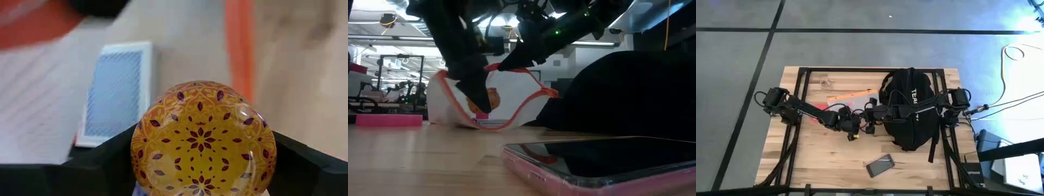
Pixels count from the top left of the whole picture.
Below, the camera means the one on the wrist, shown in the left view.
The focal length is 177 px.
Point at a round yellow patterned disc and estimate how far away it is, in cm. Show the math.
Location: (203, 139)
Endpoints: (131, 138), (274, 138)
Apparent size = 274 - 131 = 143 px
Physical size ~ 5.7 cm
Distance = focal length * physical size / apparent size = 177 * 5.7 / 143 = 7.1 cm
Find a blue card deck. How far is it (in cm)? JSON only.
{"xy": [115, 92], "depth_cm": 16.8}
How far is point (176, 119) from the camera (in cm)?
6.9
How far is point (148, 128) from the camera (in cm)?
7.1
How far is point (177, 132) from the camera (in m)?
0.07
